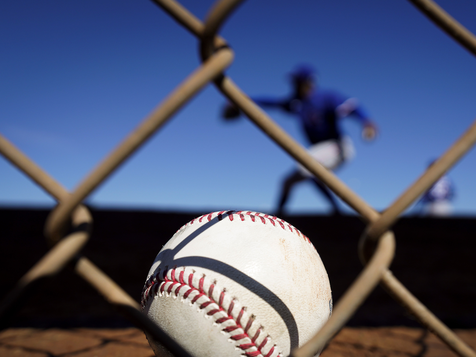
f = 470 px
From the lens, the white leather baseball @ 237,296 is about 7.0 inches away.
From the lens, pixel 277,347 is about 7.0 inches away.
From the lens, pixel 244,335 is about 7.0 inches away.
